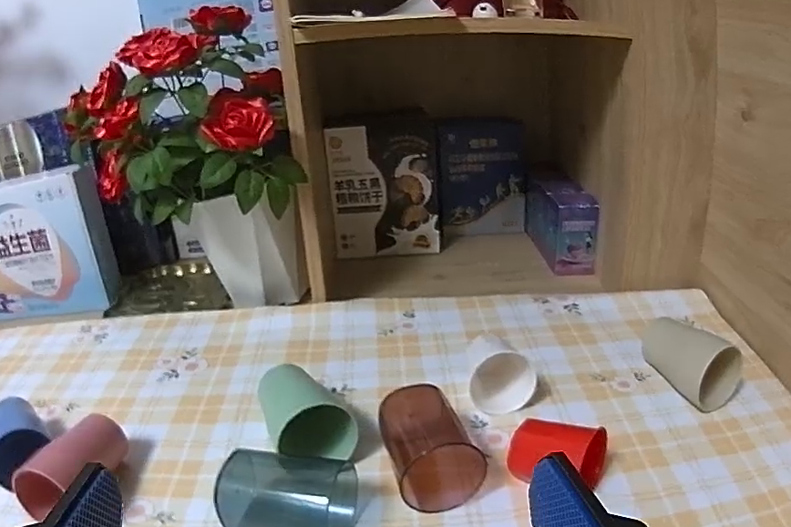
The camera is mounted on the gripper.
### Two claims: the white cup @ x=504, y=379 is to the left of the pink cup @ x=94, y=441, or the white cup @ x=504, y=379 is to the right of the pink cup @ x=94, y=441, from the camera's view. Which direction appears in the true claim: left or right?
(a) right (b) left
(a) right

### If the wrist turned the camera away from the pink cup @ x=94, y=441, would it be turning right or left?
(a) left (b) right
(b) right

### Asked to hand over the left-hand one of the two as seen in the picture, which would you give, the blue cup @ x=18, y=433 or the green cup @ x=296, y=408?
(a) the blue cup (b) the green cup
(a) the blue cup

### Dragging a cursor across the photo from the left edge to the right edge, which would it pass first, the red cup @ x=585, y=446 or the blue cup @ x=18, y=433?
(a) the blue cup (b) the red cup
(a) the blue cup

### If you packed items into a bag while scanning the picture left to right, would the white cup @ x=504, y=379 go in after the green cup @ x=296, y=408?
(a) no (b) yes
(b) yes

